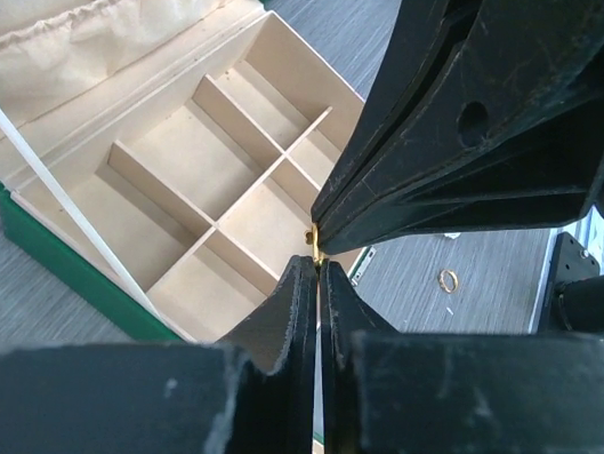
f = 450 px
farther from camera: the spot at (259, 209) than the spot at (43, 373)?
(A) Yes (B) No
(A)
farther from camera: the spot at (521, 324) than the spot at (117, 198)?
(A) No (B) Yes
(B)
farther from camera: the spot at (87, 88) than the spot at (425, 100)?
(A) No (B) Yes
(B)
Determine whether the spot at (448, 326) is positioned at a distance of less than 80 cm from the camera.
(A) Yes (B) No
(A)
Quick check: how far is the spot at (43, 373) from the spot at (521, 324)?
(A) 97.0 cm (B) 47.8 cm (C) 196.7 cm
(B)
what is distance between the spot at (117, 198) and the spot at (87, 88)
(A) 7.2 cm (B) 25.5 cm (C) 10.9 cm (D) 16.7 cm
(A)
